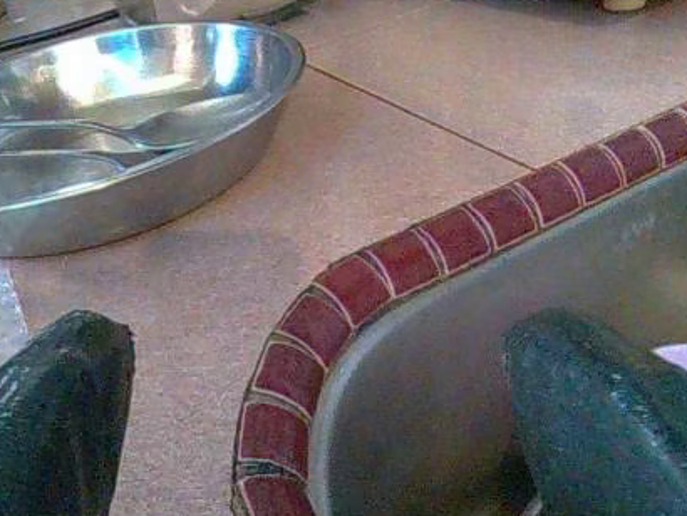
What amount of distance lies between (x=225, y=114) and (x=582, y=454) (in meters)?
0.227

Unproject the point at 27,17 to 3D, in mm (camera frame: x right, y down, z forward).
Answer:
(-264, -202, 541)

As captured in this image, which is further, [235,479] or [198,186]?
[198,186]

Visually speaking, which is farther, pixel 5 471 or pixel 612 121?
pixel 612 121

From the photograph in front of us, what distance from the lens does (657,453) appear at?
70mm

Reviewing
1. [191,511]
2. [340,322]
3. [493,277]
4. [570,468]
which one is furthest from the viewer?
[493,277]

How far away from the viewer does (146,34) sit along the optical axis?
30.5 cm

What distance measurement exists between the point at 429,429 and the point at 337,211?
78 millimetres

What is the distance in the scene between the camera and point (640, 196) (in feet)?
0.802

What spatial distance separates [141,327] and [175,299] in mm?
15

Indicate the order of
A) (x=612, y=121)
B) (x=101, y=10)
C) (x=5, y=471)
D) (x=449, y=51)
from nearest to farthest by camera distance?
1. (x=5, y=471)
2. (x=612, y=121)
3. (x=449, y=51)
4. (x=101, y=10)

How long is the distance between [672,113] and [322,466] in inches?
7.37

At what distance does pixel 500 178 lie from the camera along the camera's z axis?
0.235 m

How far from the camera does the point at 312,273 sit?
7.92 inches

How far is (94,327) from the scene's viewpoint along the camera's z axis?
89 millimetres

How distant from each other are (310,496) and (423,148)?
15.1cm

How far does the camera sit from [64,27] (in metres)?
0.479

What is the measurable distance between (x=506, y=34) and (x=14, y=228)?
25.1cm

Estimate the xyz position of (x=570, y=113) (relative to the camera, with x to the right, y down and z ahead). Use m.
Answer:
(0.085, -0.055, 0.268)

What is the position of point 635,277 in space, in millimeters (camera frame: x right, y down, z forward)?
(106, 7, 258)

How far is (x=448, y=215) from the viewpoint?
21.9 centimetres

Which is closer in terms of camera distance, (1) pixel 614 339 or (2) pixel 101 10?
(1) pixel 614 339

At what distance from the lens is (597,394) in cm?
7.9
